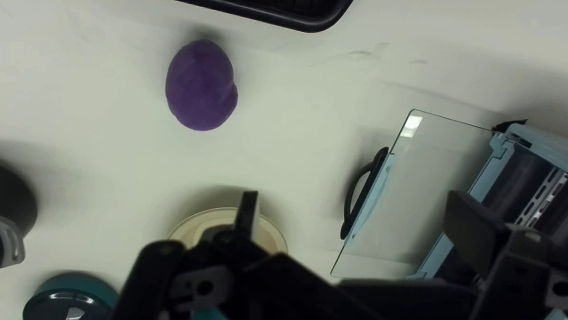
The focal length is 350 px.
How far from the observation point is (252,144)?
41.4cm

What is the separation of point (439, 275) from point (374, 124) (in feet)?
0.807

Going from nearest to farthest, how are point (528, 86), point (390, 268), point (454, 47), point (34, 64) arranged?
point (34, 64) → point (454, 47) → point (528, 86) → point (390, 268)

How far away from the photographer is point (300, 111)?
15.83 inches

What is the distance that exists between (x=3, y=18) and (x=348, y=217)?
416mm

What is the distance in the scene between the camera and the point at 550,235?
18.04 inches

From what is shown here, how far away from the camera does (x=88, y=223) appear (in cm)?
43.4

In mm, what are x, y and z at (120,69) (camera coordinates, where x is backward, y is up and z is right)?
(-353, 92, -167)

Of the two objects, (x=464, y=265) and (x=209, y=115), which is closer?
(x=209, y=115)

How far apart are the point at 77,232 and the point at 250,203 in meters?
0.392

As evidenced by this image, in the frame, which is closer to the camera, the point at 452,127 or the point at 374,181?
the point at 374,181

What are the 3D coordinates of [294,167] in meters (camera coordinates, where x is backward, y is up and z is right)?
(-0.436, -0.009, 0.014)

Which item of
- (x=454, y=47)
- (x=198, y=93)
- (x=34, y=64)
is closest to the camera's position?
(x=198, y=93)

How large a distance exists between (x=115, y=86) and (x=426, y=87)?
347 mm

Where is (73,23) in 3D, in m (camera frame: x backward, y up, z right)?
(-0.328, 0.129, -0.199)

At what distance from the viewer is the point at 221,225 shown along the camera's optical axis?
1.504 feet

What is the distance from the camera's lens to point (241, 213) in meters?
0.134

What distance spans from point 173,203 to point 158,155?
0.068 meters

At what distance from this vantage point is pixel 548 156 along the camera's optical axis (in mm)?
371

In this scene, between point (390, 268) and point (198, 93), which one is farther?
point (390, 268)

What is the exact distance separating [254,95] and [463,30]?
0.242 m

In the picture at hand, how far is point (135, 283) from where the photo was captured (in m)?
0.094

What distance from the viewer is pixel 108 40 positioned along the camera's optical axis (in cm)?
33.9
